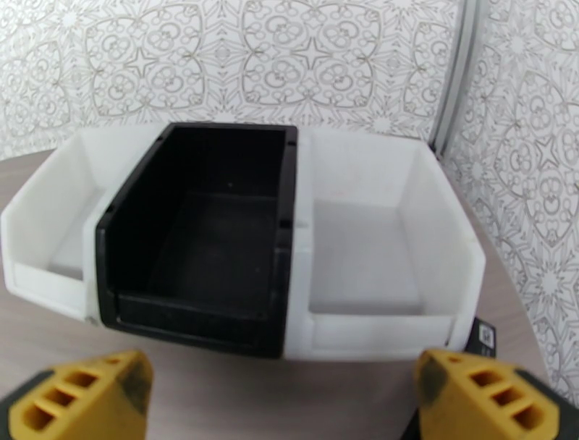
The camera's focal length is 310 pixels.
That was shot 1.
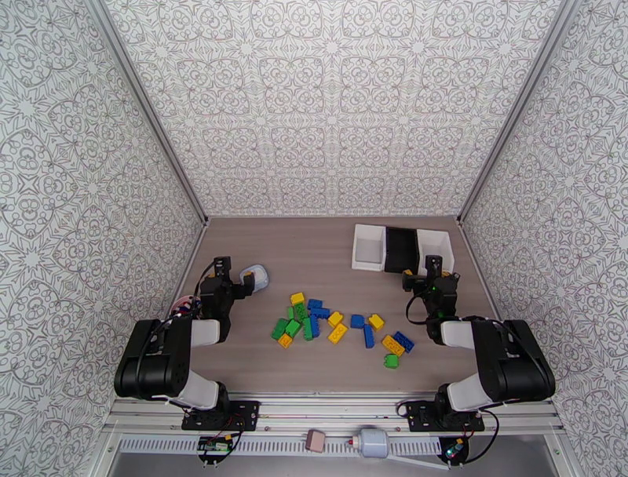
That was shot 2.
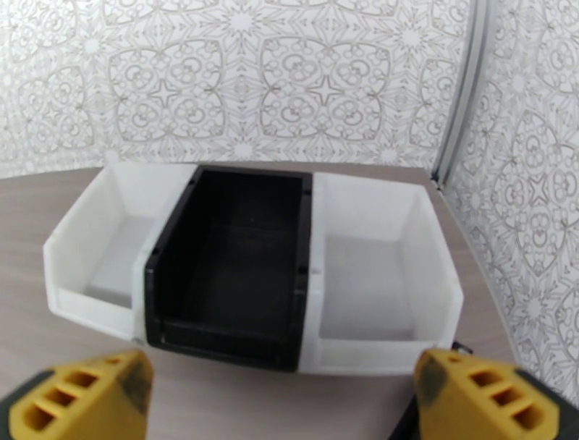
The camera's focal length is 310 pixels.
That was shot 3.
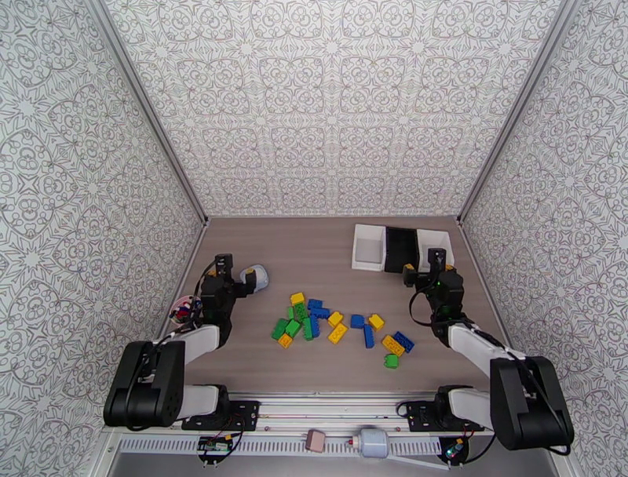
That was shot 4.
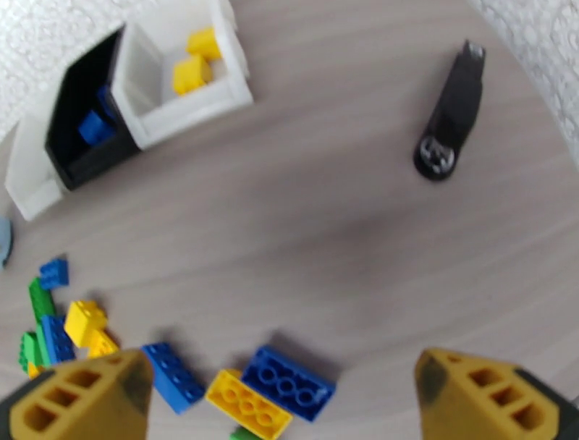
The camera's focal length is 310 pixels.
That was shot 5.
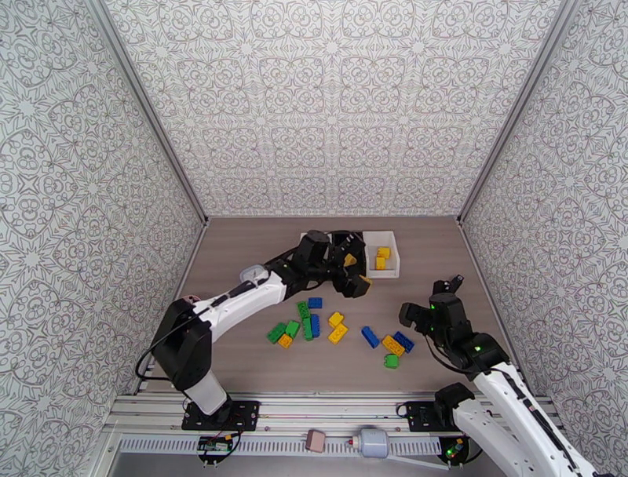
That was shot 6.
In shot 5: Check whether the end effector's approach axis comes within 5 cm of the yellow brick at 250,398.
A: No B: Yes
A: No
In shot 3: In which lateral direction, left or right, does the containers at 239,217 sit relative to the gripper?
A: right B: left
B: left
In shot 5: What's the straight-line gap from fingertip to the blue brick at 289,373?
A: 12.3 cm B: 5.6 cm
A: 12.3 cm
